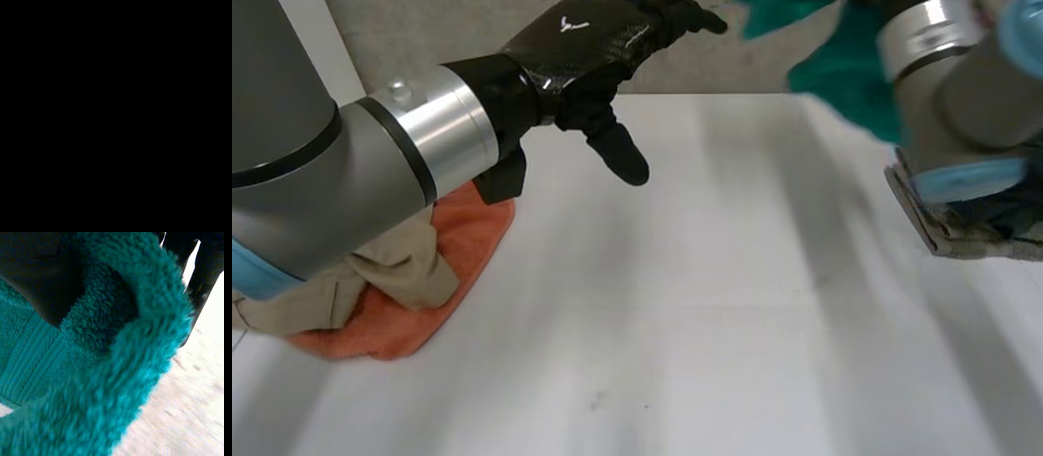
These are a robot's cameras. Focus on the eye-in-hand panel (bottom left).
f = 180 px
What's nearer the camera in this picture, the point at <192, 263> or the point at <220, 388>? the point at <220, 388>
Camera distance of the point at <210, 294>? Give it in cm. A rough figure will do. 59 cm
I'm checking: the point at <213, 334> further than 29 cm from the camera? yes
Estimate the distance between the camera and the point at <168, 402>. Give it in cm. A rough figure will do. 48 cm
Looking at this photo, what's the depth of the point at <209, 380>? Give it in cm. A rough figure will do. 50 cm
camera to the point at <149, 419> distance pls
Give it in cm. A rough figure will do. 47 cm
